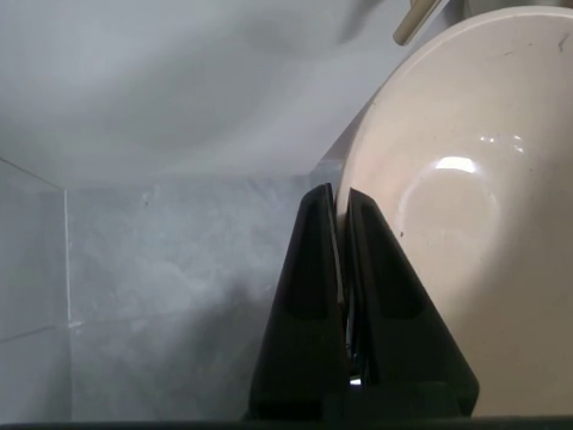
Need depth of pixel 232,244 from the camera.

Close to 74.4 centimetres.

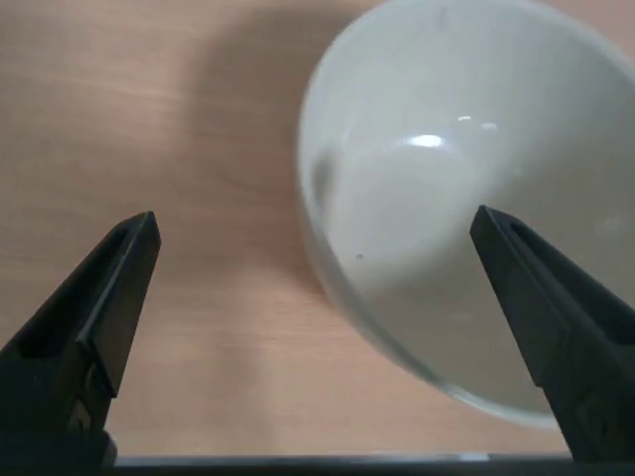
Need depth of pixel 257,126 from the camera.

Close to 18.3 centimetres.

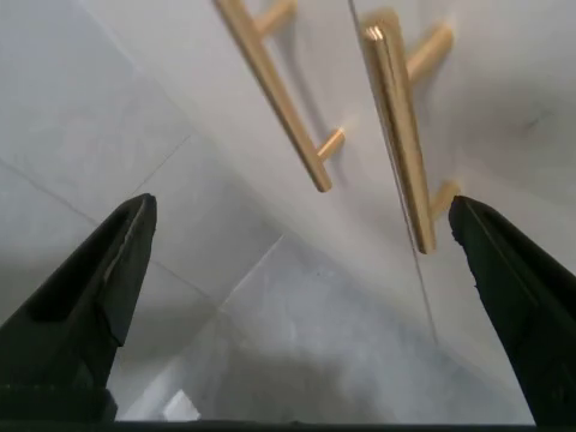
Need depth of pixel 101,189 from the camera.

Close to 57.2 centimetres.

